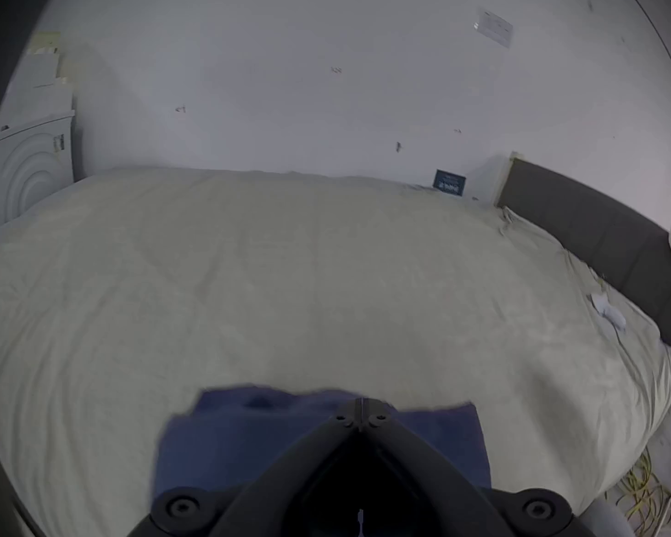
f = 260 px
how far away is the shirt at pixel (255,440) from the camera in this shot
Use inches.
It's roughly 6.3 in from the lens.
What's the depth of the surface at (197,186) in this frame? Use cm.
Depth: 70.4 cm.
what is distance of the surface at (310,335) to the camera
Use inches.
11.0 in from the camera.
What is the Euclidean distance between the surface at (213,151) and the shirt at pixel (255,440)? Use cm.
They're about 114.7 cm apart.
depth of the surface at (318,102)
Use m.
I'd say 0.942 m.
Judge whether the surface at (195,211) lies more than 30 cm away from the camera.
Yes
